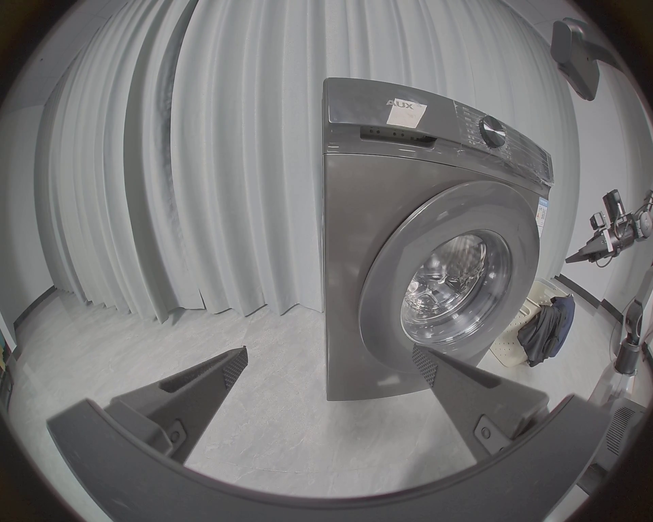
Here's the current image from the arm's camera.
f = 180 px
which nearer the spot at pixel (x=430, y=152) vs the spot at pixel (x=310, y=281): the spot at pixel (x=430, y=152)
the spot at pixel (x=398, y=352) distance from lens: 357 mm
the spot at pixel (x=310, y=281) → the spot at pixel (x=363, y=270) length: 592 mm
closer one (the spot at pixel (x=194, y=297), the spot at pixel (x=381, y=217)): the spot at pixel (x=381, y=217)
